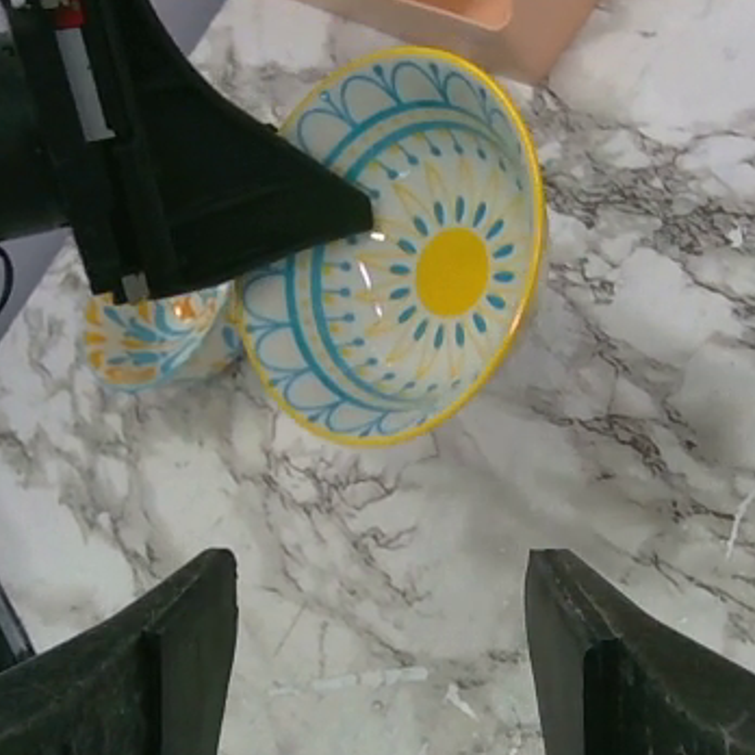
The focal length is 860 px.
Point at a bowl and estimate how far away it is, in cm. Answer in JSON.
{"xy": [376, 333], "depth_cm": 31.3}
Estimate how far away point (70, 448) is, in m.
0.561
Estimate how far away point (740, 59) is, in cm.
37.5
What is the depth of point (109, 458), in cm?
53.4
